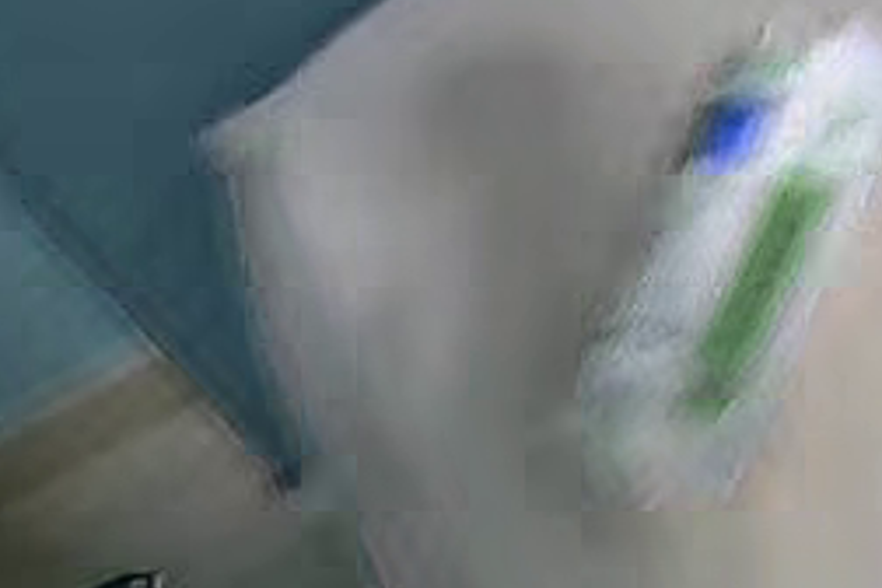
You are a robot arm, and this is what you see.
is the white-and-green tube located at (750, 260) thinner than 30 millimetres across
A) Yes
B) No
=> B) No
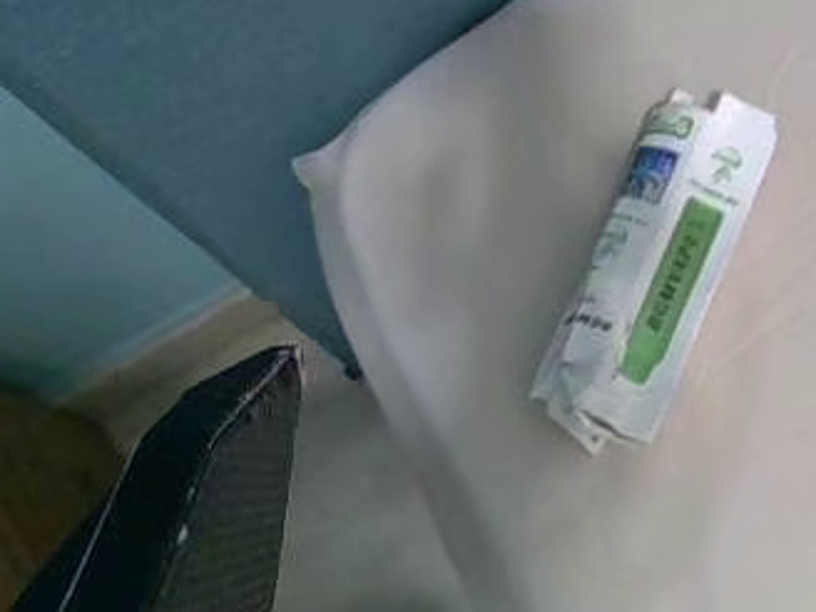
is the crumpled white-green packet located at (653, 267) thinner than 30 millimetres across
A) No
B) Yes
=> A) No
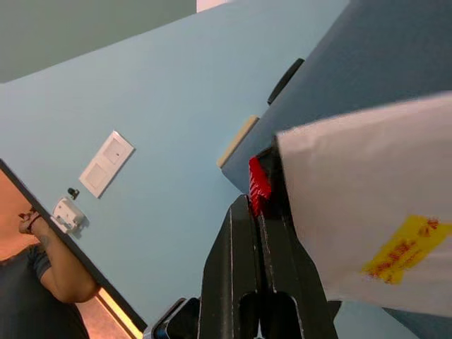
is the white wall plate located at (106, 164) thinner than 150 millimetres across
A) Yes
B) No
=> A) Yes
